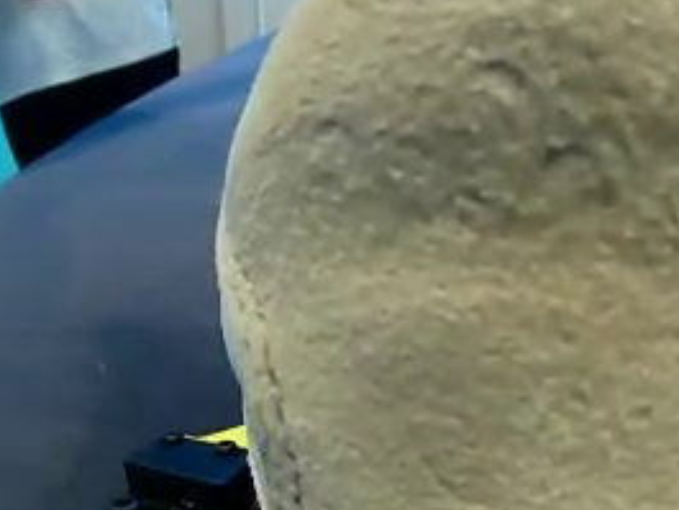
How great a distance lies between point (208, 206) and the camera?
0.944 feet

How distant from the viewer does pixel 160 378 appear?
17.7cm

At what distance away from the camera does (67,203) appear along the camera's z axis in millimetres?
325

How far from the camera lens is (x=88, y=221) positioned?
0.295 meters

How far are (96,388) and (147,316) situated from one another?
0.136 feet

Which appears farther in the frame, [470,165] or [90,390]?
[90,390]

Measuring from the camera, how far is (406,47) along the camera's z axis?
4.5 centimetres

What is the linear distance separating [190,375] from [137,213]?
14.9 cm

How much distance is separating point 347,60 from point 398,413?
0.107ft

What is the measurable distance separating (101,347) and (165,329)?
0.028 meters

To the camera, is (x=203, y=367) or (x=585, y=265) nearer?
(x=585, y=265)

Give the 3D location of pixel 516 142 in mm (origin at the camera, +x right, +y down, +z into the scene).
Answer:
(15, -9, 43)

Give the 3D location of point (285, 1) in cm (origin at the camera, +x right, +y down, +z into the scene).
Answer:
(-25.6, -92.6, 188.4)

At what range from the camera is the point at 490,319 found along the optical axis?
0.044 meters

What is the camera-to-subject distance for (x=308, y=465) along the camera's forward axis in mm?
53

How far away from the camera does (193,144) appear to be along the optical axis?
0.387m

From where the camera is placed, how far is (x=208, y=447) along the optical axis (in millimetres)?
87

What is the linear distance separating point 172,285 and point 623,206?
0.683 feet

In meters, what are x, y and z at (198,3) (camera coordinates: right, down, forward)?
(-0.642, -0.973, 2.003)

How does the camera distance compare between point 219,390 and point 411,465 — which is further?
point 219,390

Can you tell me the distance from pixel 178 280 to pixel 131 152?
0.208 meters
